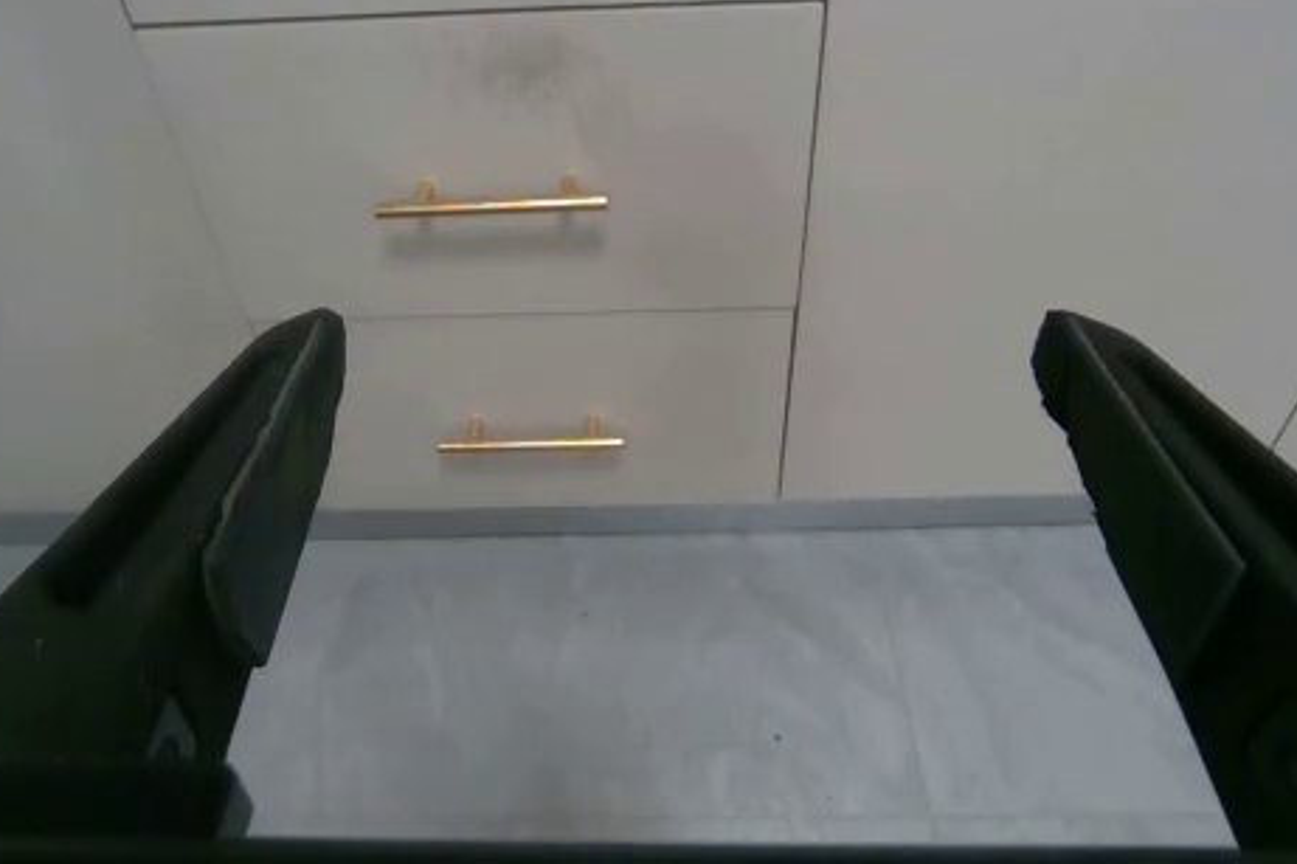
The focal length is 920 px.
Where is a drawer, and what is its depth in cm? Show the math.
Position in the image: (648, 102)
Edge pixels: (196, 173), (806, 154)
Apparent size = sqrt((806 - 196)**2 + (173 - 154)**2) = 610 px
True size ~ 40.7 cm
Distance = focal length * true size / apparent size = 920 * 40.7 / 610 = 61.4 cm
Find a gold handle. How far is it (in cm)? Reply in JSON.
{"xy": [586, 443], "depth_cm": 77.3}
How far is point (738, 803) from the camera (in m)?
0.740
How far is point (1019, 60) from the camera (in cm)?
56.1
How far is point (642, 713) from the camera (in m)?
0.792
